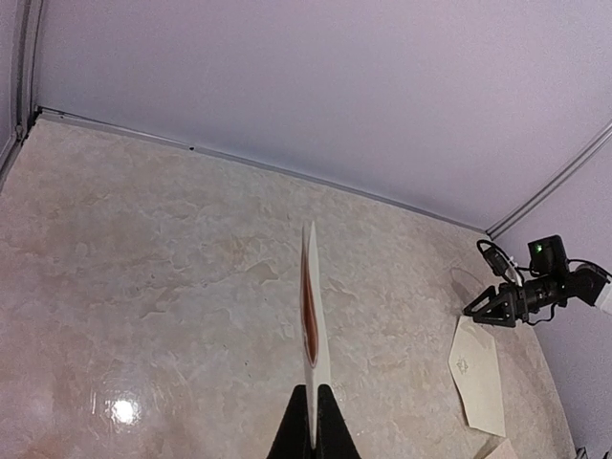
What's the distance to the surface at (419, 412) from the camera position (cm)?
~39.8cm
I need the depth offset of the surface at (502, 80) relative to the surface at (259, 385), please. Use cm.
~19.0cm
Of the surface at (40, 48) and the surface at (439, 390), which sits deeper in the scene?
the surface at (439, 390)
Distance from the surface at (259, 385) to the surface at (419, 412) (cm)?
~23.4cm
